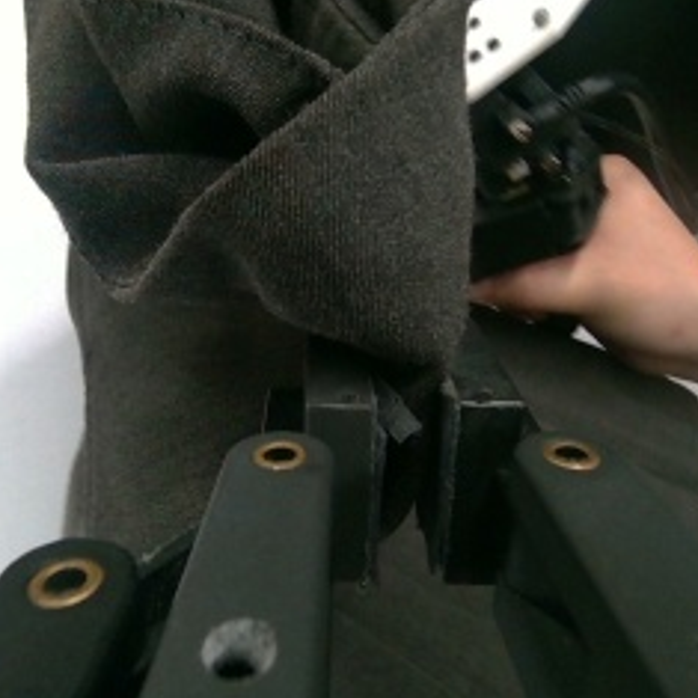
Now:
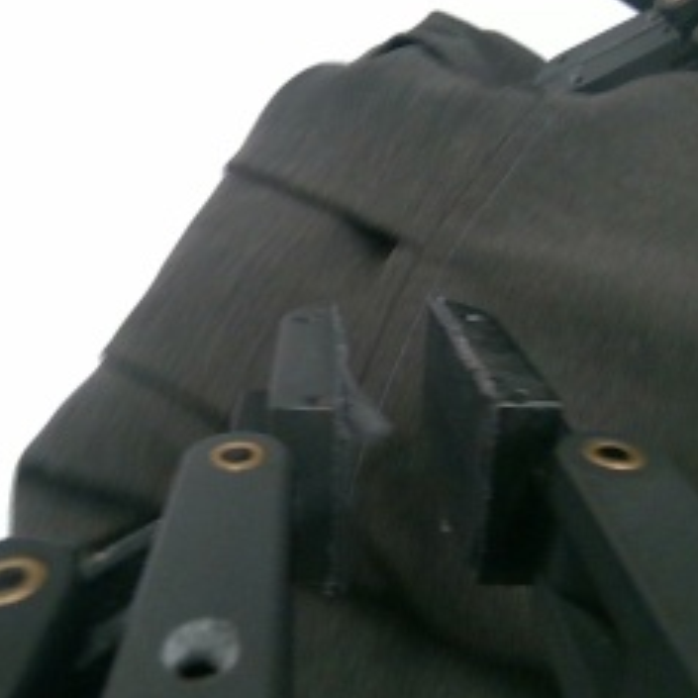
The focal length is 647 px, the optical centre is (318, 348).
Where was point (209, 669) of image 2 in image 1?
on the gripper
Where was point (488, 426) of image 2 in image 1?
on the gripper
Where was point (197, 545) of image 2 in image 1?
on the gripper
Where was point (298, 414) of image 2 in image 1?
on the gripper
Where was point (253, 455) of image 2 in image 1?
on the gripper
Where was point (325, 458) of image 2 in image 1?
on the gripper
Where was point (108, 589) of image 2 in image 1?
on the gripper
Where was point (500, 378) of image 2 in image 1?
on the gripper
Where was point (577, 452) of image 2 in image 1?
on the gripper
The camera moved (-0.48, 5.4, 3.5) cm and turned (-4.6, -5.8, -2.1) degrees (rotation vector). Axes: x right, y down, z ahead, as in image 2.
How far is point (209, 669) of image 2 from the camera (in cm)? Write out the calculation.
Same point in image 1: it moves with the camera, so can't triangulate
Estimated depth: about 4.9 cm
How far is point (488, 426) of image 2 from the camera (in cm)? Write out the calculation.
Same point in image 1: it moves with the camera, so can't triangulate
Estimated depth: about 7.4 cm
